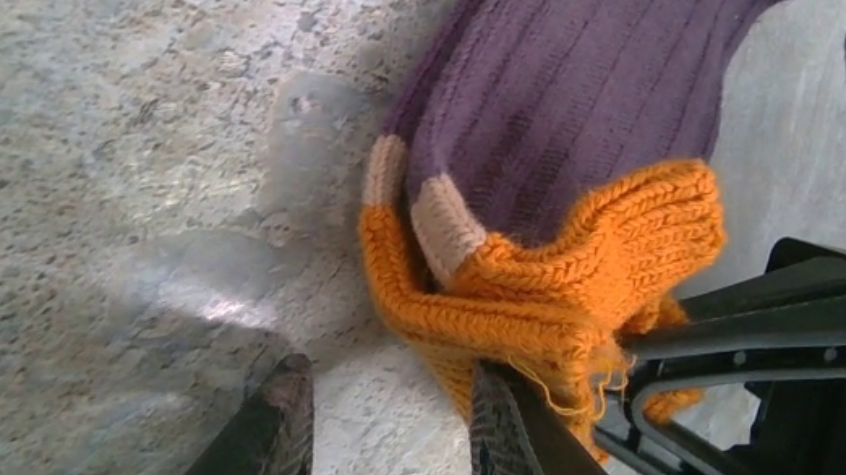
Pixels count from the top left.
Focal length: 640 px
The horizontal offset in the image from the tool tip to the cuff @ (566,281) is 23 millimeters right.
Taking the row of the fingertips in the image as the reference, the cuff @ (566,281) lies above it.
